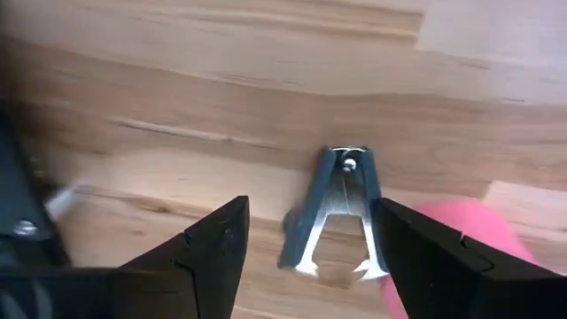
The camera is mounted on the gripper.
how far sideways is the metal staple remover located at (x=337, y=208) from the tool tip
[cm]
1.3cm to the right.
would 4cm of forward travel leave the gripper short of the metal staple remover located at (x=337, y=208)
A: Yes
B: No
B: No
